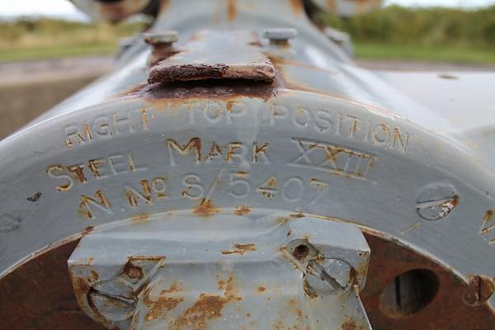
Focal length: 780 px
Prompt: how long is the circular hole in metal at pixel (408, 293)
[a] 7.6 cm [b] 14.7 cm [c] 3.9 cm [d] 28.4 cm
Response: [c] 3.9 cm

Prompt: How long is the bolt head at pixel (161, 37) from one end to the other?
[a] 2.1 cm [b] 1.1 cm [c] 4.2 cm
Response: [a] 2.1 cm

